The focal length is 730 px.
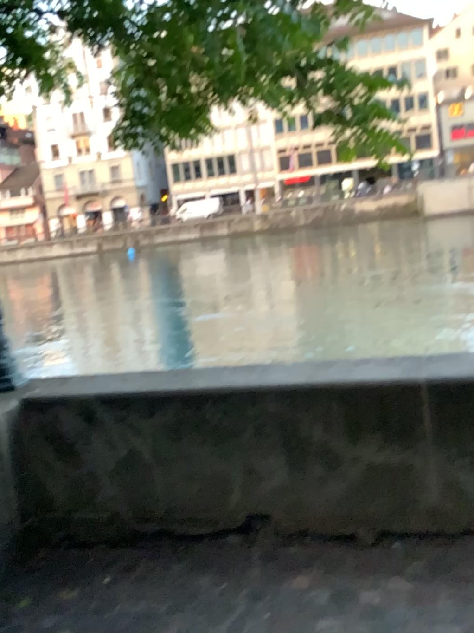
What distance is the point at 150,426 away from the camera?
139 inches

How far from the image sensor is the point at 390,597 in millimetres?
2843

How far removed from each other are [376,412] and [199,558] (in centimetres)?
104

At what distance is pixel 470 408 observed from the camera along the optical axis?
3.09 m

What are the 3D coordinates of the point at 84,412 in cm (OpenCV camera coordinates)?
(-75, 47, 362)

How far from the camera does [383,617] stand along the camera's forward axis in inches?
107

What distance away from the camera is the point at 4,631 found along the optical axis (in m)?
3.05

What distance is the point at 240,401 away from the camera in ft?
11.1

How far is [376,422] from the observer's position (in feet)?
10.6

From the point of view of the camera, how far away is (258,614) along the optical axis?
9.38 feet

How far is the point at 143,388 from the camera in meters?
3.59

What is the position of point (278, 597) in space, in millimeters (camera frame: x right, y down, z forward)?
(163, 1098, 2957)

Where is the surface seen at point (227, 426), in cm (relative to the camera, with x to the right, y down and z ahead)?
(-5, 51, 343)

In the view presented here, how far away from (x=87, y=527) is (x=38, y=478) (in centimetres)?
34
